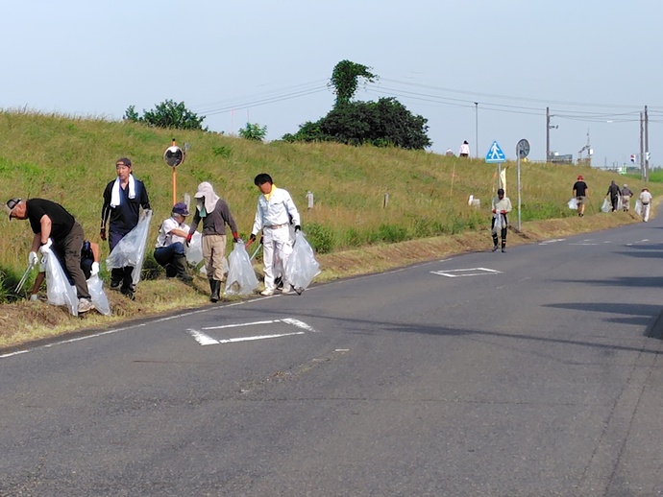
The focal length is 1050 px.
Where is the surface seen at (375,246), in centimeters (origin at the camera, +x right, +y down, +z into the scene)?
(108, -6, 2586)

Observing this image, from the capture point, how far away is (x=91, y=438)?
720cm

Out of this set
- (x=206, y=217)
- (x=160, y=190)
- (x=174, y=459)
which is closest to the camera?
(x=174, y=459)

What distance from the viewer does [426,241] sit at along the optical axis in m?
28.7

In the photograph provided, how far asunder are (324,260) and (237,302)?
19.4 feet

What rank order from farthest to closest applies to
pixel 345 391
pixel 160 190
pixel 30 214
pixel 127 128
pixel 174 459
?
pixel 127 128
pixel 160 190
pixel 30 214
pixel 345 391
pixel 174 459

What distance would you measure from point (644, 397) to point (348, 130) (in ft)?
215

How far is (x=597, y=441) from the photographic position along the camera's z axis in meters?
7.00

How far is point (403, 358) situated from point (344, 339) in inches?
60.0

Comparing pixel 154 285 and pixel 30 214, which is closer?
pixel 30 214

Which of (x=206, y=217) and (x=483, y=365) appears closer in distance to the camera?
(x=483, y=365)

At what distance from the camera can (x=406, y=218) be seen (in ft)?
105

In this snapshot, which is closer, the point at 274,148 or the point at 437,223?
the point at 437,223

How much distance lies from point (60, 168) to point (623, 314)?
2167 centimetres

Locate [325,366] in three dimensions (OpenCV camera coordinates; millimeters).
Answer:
(-60, 1126, 10055)

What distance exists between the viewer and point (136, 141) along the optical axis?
3966cm

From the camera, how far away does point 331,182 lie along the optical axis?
139 feet

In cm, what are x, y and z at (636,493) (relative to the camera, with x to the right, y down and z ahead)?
(169, 136, 581)

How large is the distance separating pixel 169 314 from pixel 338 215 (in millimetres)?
14580

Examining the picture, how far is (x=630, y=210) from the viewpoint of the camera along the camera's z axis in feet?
175

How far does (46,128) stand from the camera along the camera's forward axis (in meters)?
38.2

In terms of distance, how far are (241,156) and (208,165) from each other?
4.97 meters

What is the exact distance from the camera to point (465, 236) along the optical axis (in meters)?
31.6
